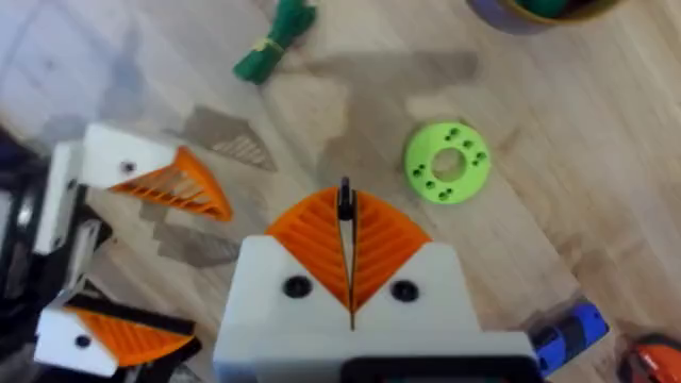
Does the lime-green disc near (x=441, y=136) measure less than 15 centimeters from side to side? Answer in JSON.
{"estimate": true}
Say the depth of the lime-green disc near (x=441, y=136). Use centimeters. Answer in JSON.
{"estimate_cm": 40.1}
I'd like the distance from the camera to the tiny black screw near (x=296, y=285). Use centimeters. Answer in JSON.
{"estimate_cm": 14.0}
